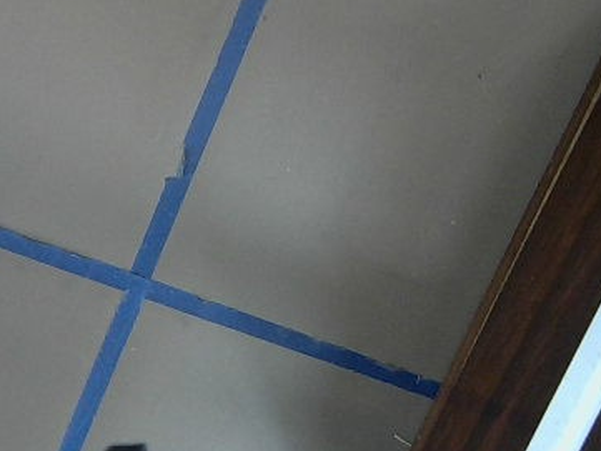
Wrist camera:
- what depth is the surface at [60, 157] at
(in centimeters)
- 34.5 centimeters.
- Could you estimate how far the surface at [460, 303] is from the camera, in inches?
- 15.2 inches.
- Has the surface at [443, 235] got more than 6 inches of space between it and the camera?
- Yes.
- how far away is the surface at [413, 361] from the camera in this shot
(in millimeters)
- 392 millimeters.
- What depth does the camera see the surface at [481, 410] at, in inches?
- 13.7 inches.
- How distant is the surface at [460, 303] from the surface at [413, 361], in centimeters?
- 3.8 centimeters.
